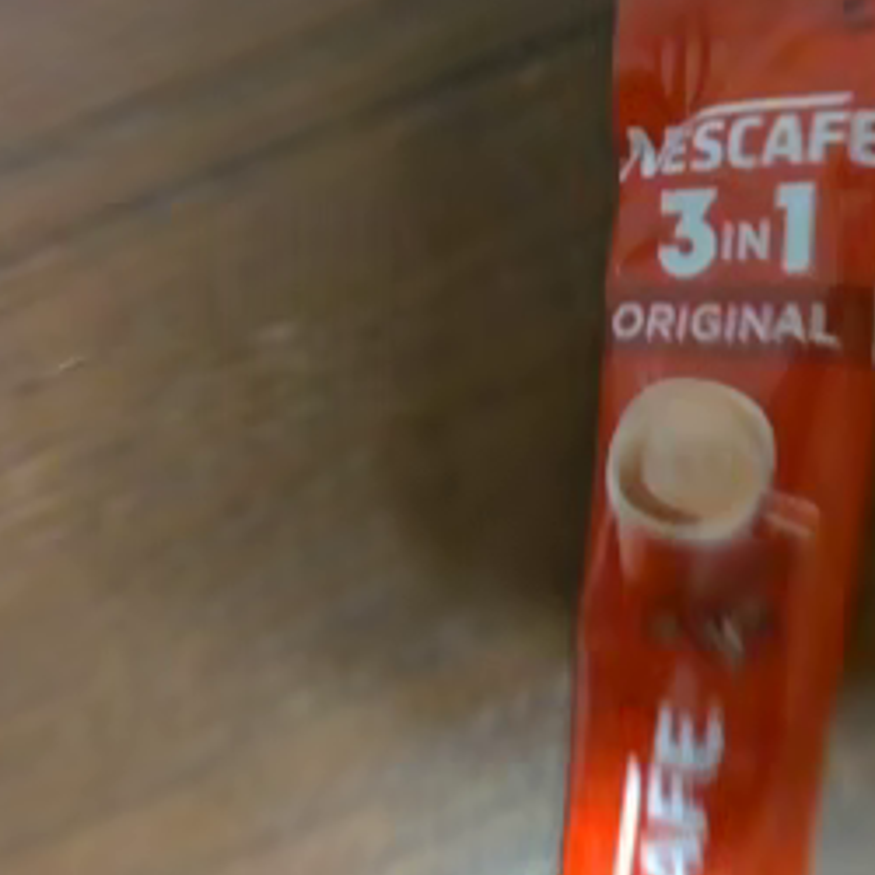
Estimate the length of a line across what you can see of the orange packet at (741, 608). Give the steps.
Actual size ~ 2.6 cm
Edges: (587, 597), (845, 616)
Size in the image = sqrt((845 - 587)**2 + (616 - 597)**2) = 259 px
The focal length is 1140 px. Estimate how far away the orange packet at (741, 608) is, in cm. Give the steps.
Distance from the camera = focal length * actual size / size in the image = 1140 * 2.6 / 259 = 11.4 cm
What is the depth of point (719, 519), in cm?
10.9
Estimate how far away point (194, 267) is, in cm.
12.8
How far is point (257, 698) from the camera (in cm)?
13.3
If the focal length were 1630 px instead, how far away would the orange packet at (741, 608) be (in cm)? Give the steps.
Distance from the camera = focal length * actual size / size in the image = 1630 * 2.6 / 259 = 16.4 cm
